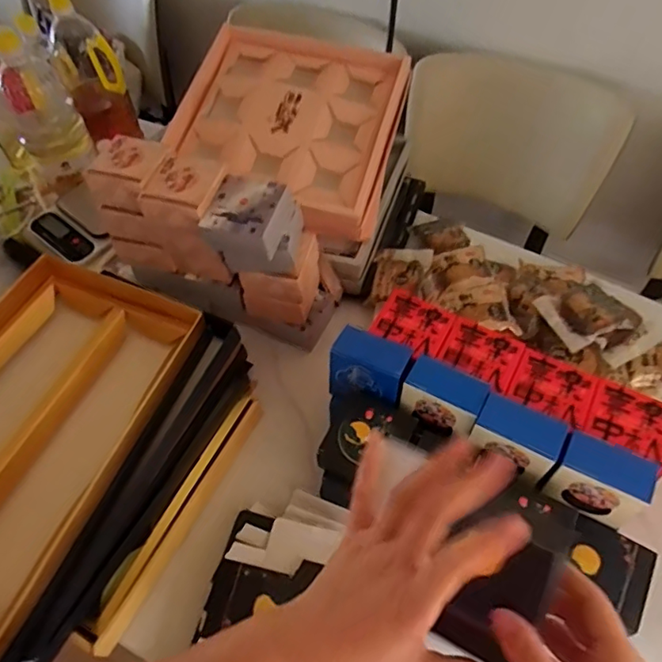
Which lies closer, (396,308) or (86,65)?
(396,308)

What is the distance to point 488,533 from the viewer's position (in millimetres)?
282

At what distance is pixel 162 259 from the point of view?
0.764 m

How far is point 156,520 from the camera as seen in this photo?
646 mm

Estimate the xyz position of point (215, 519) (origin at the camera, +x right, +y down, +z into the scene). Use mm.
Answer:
(-153, 249, 724)

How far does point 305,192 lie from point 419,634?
0.628 metres

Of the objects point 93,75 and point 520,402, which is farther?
point 93,75

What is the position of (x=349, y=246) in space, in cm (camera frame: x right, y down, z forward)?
(2.8, -12.7, 81.9)

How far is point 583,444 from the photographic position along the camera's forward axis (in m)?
0.578

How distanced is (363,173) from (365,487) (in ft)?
1.817

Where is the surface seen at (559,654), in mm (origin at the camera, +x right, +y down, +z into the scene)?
(150, 212, 358)

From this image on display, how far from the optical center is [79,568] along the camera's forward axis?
543mm

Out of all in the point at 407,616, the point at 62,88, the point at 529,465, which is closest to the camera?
the point at 407,616

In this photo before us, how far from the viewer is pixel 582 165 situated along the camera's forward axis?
1.107m

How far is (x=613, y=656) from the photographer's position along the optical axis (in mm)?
306

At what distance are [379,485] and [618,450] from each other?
1.127 feet

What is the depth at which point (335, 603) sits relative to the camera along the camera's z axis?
0.322m

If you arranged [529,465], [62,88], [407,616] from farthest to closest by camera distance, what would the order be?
1. [62,88]
2. [529,465]
3. [407,616]

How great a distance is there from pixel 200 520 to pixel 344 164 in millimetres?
544

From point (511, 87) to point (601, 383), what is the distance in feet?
2.417

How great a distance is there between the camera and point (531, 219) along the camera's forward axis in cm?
120.0

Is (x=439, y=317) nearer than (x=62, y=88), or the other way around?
(x=439, y=317)

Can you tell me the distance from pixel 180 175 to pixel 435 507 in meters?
0.522
